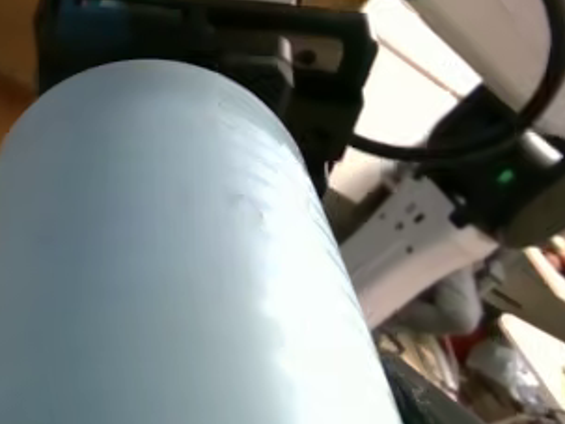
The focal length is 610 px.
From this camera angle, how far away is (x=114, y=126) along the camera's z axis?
9.1 centimetres

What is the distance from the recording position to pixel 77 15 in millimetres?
160

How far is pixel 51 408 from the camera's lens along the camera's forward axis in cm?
5.5

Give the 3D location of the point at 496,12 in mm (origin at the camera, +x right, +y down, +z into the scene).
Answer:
(100, -96, 307)

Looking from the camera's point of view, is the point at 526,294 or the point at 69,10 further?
the point at 526,294

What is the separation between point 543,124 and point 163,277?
0.37 meters

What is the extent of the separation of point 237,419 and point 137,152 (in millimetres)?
44

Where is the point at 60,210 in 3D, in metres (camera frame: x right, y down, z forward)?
(-0.030, 0.000, 0.078)

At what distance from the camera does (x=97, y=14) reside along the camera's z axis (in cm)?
16.2

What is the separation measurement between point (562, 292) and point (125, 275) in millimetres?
2681

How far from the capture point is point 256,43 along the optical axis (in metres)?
0.17

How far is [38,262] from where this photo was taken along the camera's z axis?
0.07 metres

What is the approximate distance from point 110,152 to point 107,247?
0.02m

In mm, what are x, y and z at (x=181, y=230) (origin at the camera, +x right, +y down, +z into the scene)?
(-13, 2, 76)

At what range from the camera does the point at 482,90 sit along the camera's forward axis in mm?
442

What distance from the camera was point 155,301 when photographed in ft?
0.21

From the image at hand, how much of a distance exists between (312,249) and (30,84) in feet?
3.02

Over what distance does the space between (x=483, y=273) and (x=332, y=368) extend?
2626 millimetres

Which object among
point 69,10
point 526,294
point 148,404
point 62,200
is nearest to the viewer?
point 148,404

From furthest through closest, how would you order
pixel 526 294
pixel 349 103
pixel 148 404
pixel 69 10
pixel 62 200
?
pixel 526 294
pixel 349 103
pixel 69 10
pixel 62 200
pixel 148 404

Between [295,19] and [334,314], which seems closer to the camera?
[334,314]

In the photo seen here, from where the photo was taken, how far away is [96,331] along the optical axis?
0.203 feet

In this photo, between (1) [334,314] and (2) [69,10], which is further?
(2) [69,10]
